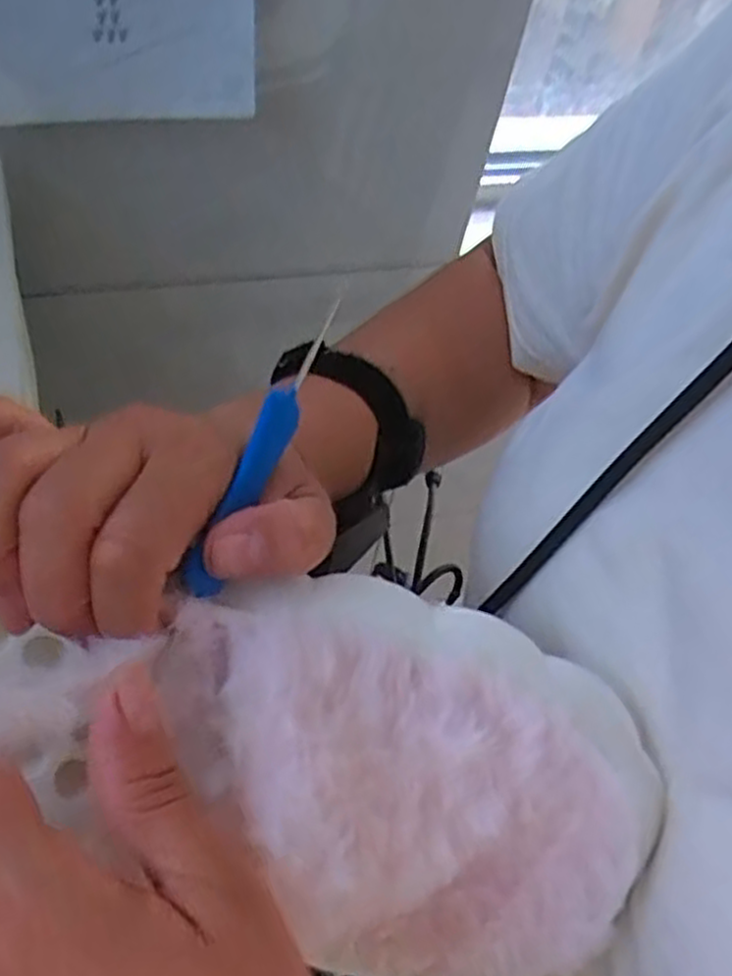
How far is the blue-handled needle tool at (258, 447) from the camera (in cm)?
22.3
